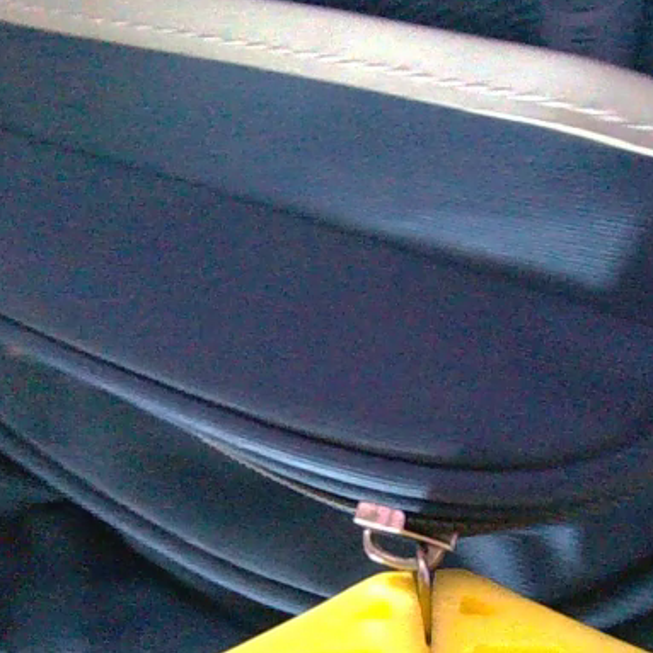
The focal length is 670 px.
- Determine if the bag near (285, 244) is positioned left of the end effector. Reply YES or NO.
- YES
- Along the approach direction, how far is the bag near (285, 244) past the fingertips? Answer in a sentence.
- The bag near (285, 244) lies ahead of the gripper tips, along the gripper axis, by 4.0cm.
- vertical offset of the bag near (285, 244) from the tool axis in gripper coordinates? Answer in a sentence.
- The gripper's vertical error to the bag near (285, 244), expressed in its own frame, is 4.1cm up.
